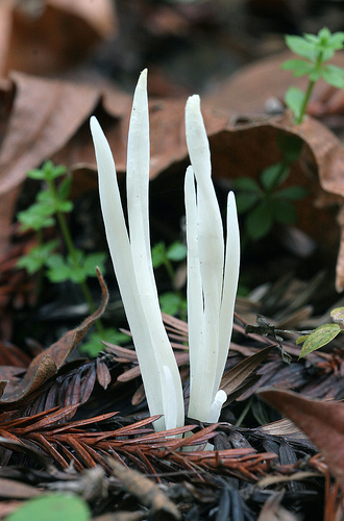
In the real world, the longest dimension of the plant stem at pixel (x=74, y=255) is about 38 mm.
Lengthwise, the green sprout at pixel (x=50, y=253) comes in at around 46 mm.
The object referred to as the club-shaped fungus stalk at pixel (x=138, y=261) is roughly 61 mm long.
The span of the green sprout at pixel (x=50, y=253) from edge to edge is 21 mm.
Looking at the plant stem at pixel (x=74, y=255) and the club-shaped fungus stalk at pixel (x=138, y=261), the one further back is the plant stem.
